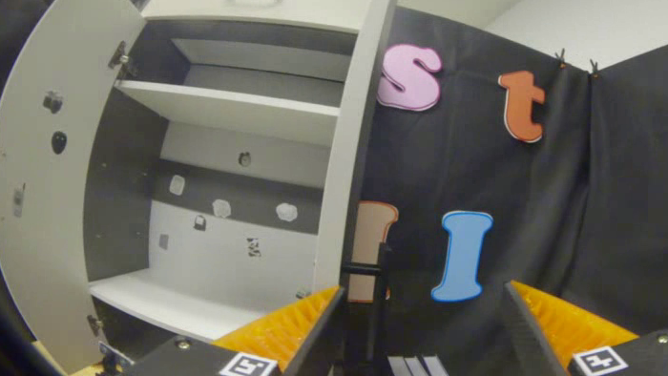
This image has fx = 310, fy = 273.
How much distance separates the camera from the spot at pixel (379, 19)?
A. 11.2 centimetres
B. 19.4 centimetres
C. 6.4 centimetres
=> B
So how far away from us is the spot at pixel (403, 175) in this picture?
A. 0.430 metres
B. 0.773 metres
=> B
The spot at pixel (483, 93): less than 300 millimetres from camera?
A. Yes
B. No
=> B
